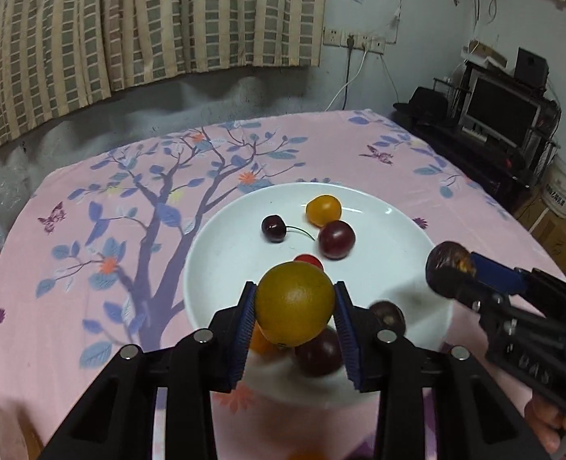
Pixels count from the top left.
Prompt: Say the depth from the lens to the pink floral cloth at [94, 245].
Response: Depth: 26.1 centimetres.

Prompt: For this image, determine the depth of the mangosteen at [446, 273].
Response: It's 13.4 centimetres away.

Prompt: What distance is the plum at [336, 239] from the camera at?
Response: That's 24.3 centimetres.

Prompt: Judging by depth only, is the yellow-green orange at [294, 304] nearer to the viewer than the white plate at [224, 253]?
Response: Yes

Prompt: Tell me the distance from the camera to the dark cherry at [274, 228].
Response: Looks like 26.5 centimetres.

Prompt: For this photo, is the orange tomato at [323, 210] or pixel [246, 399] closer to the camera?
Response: Closer: pixel [246, 399]

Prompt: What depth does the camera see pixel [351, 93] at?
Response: I'd estimate 101.6 centimetres.

